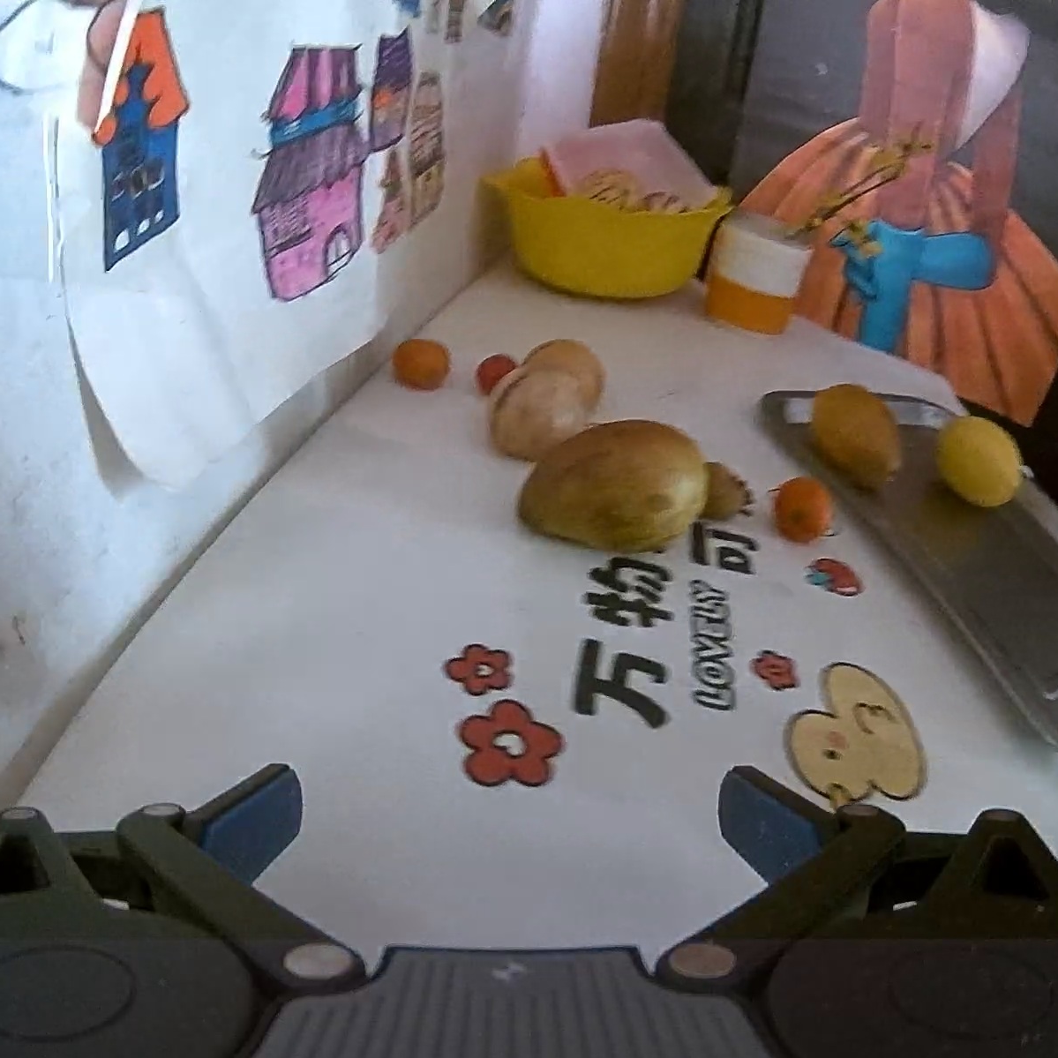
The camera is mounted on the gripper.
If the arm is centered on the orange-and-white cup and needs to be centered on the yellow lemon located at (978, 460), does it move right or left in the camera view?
right

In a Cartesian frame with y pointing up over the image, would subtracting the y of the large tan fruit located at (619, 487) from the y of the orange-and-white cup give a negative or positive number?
positive

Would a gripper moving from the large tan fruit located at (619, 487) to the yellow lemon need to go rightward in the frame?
yes

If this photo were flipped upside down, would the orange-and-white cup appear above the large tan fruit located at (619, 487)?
no

